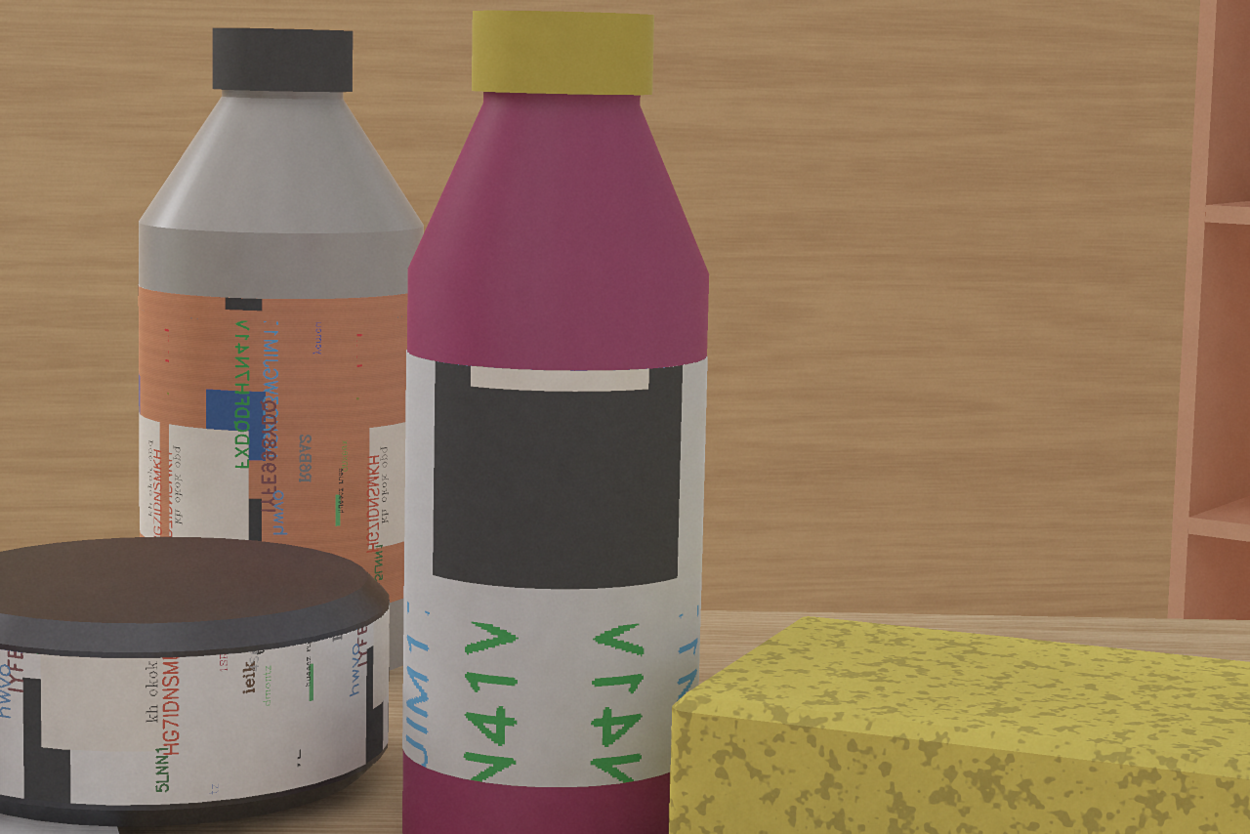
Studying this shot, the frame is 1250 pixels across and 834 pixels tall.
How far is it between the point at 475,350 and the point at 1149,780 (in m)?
0.125

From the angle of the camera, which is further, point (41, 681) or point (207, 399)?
point (207, 399)

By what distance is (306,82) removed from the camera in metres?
0.533

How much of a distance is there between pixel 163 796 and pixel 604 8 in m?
2.410

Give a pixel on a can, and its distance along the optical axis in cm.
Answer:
[186,679], 42.0 cm

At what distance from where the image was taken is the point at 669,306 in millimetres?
407

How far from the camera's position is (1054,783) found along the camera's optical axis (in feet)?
1.188

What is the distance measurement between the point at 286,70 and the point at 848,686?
0.209 meters

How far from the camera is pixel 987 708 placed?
380 mm

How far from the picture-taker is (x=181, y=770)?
422 millimetres

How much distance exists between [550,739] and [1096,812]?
0.304 ft

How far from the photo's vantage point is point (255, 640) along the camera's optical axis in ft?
1.397

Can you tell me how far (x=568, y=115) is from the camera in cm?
40.6

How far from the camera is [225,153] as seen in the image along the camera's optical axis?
53.0 cm

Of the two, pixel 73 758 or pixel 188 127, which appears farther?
pixel 188 127

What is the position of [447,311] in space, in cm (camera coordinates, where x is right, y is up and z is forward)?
(-2.8, 1.7, 40.6)

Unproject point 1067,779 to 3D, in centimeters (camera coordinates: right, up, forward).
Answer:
(6.3, -5.2, 36.1)

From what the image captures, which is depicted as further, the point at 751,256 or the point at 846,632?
the point at 751,256
